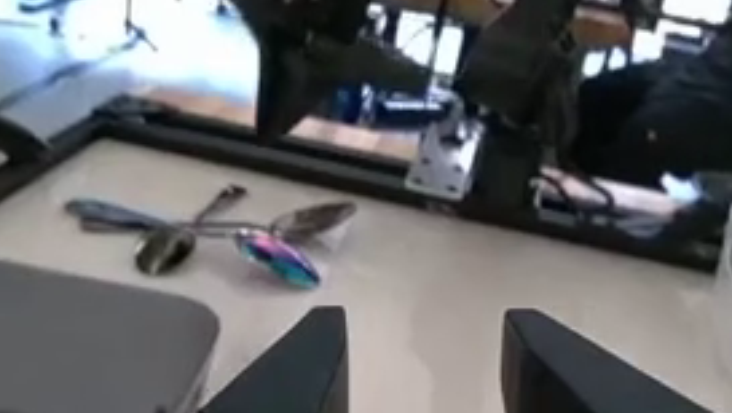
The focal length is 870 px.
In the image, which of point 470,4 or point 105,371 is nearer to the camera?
point 105,371

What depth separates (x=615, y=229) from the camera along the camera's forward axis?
28.62 inches

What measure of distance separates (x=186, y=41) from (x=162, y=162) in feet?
10.028

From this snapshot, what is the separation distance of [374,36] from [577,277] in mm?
262

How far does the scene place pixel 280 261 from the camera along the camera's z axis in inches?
23.15

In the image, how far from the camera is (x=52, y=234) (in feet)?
1.969

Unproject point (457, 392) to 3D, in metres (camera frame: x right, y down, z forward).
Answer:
(0.052, 0.108, 0.506)

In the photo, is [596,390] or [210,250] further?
[210,250]

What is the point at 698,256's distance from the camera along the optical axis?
28.31 inches

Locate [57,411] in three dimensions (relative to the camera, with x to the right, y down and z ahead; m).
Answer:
(-0.147, 0.098, 0.410)

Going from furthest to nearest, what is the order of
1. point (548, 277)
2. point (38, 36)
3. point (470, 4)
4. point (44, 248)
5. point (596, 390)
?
point (38, 36) → point (470, 4) → point (548, 277) → point (44, 248) → point (596, 390)

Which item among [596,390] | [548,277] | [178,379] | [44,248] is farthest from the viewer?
[548,277]

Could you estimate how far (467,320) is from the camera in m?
0.585

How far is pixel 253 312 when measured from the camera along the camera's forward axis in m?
0.550

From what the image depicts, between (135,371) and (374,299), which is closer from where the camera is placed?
(135,371)

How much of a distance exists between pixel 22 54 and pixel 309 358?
360.5 centimetres

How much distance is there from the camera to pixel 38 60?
10.937ft

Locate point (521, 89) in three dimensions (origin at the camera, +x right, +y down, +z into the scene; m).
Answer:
(0.122, -0.092, 0.691)

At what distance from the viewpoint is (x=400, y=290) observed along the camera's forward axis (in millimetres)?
607

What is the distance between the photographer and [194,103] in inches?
34.21

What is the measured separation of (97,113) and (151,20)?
3088 mm

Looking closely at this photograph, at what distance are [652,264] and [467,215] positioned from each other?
0.156 meters

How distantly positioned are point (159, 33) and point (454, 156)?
10.413 feet
